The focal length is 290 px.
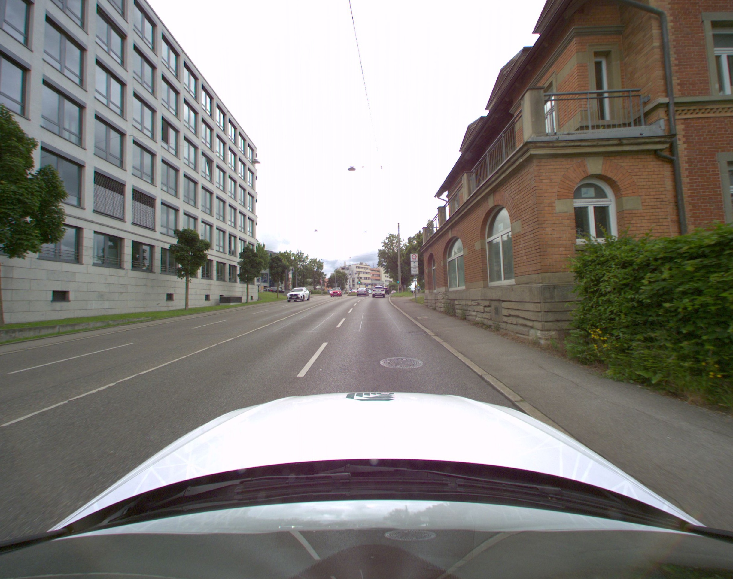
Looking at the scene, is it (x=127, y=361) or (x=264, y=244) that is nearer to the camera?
(x=127, y=361)

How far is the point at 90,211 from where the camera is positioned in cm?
1671

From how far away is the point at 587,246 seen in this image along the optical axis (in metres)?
6.28

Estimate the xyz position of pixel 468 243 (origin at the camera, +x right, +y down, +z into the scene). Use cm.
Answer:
(390, -175, 1108)

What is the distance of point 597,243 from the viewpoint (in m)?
5.59

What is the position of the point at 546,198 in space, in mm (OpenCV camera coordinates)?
(4059, -2028, 6510)

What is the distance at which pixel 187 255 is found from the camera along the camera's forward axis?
2111 cm

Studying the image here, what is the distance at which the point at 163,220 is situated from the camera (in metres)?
27.5

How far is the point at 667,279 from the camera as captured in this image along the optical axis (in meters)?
3.73

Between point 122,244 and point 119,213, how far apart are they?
6.30ft

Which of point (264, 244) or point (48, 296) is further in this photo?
point (264, 244)

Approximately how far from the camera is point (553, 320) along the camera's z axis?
6.36 metres

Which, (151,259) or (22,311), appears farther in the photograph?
(151,259)

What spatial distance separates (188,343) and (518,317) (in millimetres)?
9105

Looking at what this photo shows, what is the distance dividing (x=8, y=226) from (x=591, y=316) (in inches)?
731

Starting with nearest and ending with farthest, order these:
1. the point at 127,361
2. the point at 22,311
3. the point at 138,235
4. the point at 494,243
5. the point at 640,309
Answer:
the point at 640,309 < the point at 127,361 < the point at 494,243 < the point at 22,311 < the point at 138,235

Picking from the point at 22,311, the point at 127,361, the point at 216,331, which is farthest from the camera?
the point at 22,311

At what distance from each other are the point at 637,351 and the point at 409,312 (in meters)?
11.7

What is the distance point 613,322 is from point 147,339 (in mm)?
12284

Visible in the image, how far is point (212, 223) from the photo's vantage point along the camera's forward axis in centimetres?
2976

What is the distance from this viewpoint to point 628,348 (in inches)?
172

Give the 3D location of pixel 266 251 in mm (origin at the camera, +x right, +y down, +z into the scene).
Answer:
(-25588, -9776, 74370)

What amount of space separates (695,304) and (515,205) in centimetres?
455
